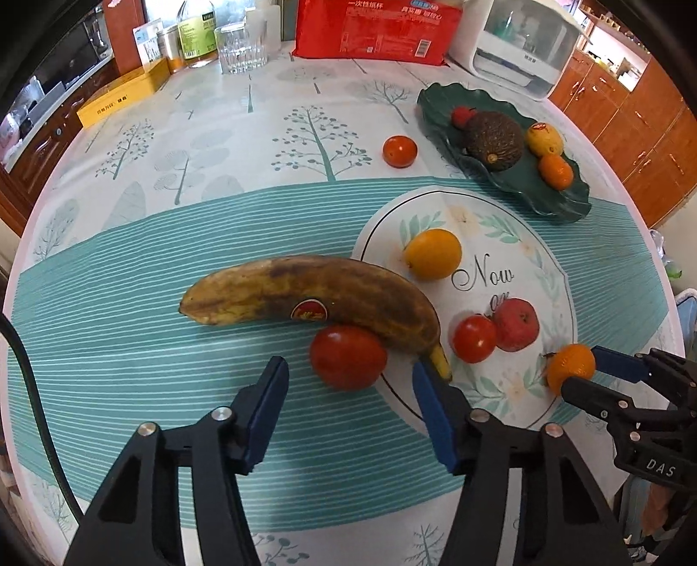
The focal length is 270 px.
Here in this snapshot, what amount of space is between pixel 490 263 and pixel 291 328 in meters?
0.149

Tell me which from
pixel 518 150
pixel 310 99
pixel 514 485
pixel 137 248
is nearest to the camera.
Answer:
pixel 514 485

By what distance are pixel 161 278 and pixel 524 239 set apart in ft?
0.947

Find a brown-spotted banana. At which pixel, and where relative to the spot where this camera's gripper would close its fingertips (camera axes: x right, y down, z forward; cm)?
(314, 292), offset (-1.5, -3.6, -0.6)

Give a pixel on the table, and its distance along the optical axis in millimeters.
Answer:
(131,227), 164 millimeters

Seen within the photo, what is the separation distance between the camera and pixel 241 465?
0.199ft

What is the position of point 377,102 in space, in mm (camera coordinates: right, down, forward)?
(36, -225, 252)

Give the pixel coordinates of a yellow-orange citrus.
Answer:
[432,254]

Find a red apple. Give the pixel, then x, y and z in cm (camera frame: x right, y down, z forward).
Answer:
[516, 325], at (10.0, 1.8, 13.5)

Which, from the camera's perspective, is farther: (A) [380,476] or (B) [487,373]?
(B) [487,373]

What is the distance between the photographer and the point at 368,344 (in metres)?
0.124

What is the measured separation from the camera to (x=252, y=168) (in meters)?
0.193

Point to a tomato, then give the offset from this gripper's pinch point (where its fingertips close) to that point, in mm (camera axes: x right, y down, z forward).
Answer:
(347, 357), offset (1, -6, -10)

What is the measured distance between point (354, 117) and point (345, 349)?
23.7 cm

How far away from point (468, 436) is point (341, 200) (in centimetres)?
16.9

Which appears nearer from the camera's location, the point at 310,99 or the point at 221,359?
the point at 221,359

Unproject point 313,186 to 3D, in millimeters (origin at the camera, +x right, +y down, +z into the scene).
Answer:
(-25, -82, 190)

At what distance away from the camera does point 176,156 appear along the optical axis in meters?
0.196

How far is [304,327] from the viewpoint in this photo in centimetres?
14.9

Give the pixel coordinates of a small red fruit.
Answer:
[463, 116]

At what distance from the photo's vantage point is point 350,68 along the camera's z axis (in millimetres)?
294

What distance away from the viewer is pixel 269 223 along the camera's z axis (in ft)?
0.570

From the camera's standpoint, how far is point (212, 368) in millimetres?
135
